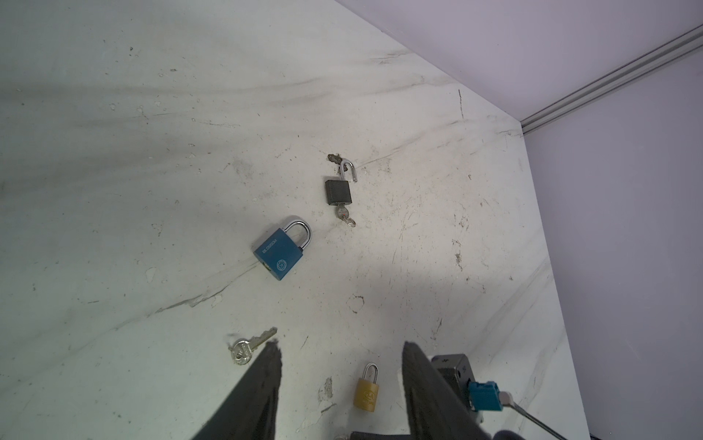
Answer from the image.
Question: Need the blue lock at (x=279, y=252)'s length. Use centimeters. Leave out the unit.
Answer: 6.3

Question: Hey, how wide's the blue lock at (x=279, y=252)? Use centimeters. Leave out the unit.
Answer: 3.6

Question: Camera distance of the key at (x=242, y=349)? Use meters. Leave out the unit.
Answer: 0.224

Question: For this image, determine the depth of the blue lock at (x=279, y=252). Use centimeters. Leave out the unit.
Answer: 24.9

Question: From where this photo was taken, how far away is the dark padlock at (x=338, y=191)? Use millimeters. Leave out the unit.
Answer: 308

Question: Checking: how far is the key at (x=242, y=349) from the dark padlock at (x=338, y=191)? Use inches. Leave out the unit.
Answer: 7.3

